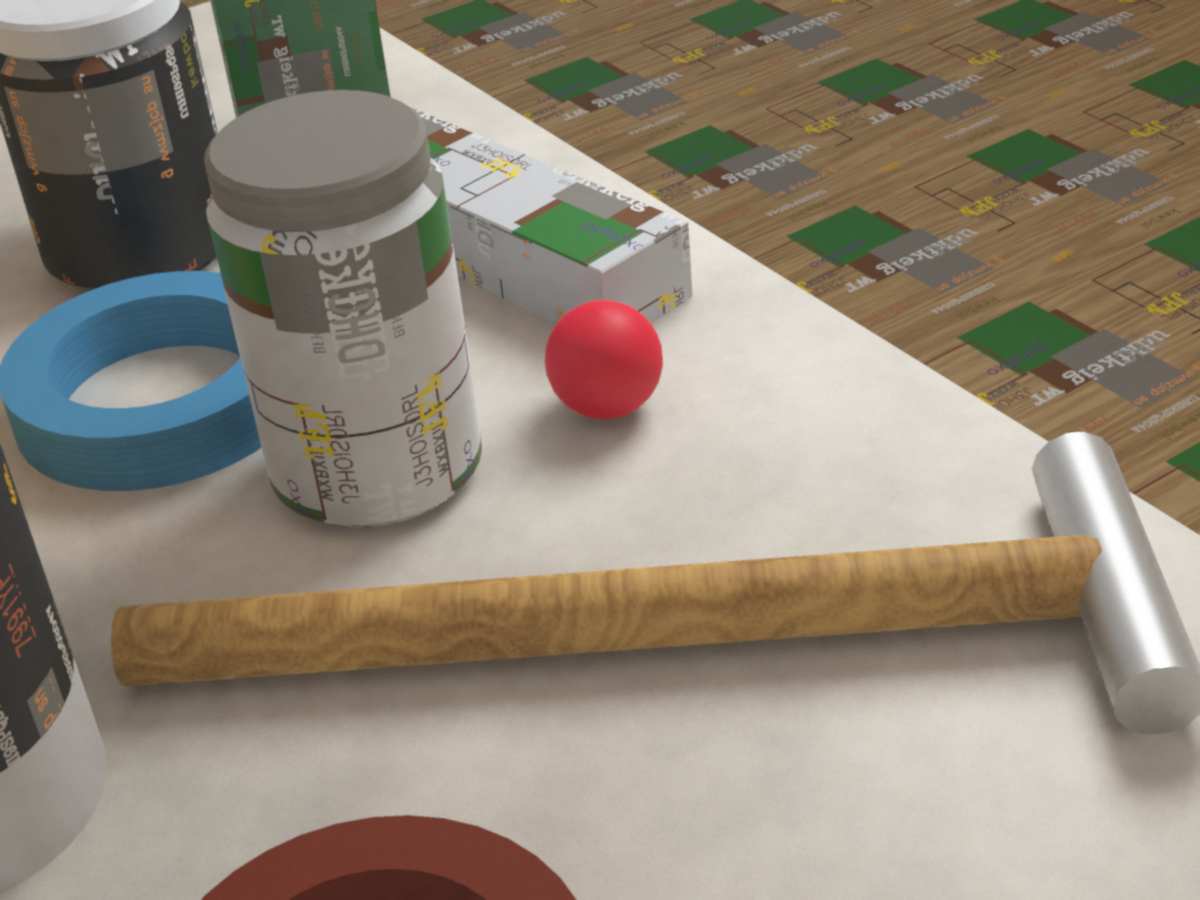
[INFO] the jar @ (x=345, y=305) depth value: 57.0 cm
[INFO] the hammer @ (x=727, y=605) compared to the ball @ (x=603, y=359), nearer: the hammer
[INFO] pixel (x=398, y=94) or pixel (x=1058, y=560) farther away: pixel (x=398, y=94)
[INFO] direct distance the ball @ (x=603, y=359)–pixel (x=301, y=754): 17.9 cm
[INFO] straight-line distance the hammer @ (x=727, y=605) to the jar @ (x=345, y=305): 15.0 cm
